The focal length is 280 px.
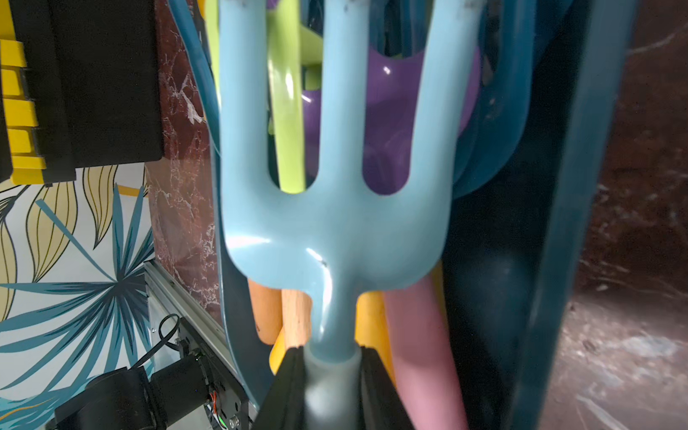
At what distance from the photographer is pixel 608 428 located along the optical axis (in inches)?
4.80

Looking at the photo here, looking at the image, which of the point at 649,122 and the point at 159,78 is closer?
the point at 649,122

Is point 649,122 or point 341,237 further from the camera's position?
point 649,122

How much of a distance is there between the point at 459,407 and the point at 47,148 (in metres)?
0.44

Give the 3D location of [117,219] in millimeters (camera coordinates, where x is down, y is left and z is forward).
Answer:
(8, 446, 534)

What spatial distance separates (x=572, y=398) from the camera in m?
0.13

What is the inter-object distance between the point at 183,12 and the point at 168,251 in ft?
1.40

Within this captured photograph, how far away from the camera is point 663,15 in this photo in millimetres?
91

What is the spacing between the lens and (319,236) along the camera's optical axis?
7.6 centimetres

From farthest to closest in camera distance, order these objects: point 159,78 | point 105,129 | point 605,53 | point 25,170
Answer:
point 159,78 → point 105,129 → point 25,170 → point 605,53

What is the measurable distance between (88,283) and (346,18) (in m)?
0.70

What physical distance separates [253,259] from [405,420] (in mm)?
51

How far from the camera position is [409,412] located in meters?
0.11

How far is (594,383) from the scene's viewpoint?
0.12 meters

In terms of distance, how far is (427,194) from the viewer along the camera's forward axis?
78 mm

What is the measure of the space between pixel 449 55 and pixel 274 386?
3.56 inches

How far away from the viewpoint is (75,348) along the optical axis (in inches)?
21.11

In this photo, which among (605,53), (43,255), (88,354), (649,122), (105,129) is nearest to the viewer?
(605,53)

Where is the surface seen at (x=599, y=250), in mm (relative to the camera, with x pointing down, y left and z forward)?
(12, -95, 112)

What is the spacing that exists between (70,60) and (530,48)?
1.435 feet

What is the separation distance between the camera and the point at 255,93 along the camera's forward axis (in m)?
0.07

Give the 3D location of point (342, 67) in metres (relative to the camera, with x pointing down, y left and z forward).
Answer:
(-0.034, 0.001, 0.069)

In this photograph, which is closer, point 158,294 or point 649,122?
point 649,122
